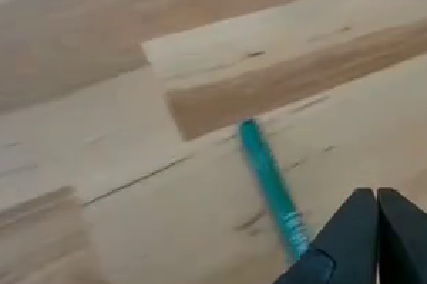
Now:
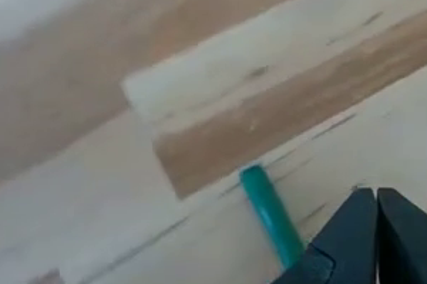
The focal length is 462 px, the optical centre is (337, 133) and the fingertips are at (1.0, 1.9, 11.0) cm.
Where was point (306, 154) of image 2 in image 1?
[291, 120]
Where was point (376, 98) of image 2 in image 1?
[344, 87]
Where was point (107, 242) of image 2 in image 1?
[118, 168]
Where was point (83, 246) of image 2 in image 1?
[96, 169]
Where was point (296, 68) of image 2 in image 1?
[284, 56]
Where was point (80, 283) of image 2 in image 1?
[92, 199]
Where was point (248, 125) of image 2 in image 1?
[243, 92]
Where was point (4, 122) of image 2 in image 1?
[31, 60]
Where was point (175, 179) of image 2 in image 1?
[181, 125]
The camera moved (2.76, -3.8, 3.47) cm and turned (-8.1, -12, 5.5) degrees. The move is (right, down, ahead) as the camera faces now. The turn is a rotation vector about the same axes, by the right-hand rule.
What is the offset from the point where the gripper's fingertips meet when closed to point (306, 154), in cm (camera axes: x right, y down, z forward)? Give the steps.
In image 1: (291, 120)
Lens distortion: small
Without the rotation = (291, 120) rotated by (8.1, 12, -5.5) degrees = (384, 54)
Shift in y = 54 − 154 = -100 px
Pixels from centre = 54 − 133 = -79 px
Depth = (focal length × move down − pixels from centre × move ahead) / shift = (462 × (-3.8) − (-79) × 3.47) / (-100) = (-1755.6 − (-274.13)) / (-100) = -1481.47 / (-100) = 14.8 cm
Right of the camera = (x − centre x) × depth / focal length = (306 − 337) × 14.8 / 462 = -1.0 cm
Down from the camera = (y − centre y) × depth / focal length = (154 − 133) × 14.8 / 462 = 0.7 cm
Offset = (right, down, depth) − fingertips = (-1.0, 0.7, 14.8) − (1.0, 1.9, 11.0) = (-2.0, -1.2, 3.8) cm
Would the fingertips close on that exact spot? no
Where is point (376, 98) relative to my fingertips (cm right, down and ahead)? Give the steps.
In image 1: (344, 87)
Lens distortion: small
Without the rotation = (344, 87) rotated by (8.1, 12, -5.5) degrees = (436, 12)
Shift in y = 12 − 98 = -86 px
Pixels from centre = 12 − 133 = -121 px
Depth = (focal length × move down − pixels from centre × move ahead) / shift = (462 × (-3.8) − (-121) × 3.47) / (-86) = (-1755.6 − (-419.87)) / (-86) = -1335.73 / (-86) = 15.5 cm
Right of the camera = (x − centre x) × depth / focal length = (376 − 337) × 15.5 / 462 = 1.3 cm
Down from the camera = (y − centre y) × depth / focal length = (98 − 133) × 15.5 / 462 = -1.2 cm
Offset = (right, down, depth) − fingertips = (1.3, -1.2, 15.5) − (1.0, 1.9, 11.0) = (0.3, -3.1, 4.5) cm
Would the fingertips close on that exact spot? no
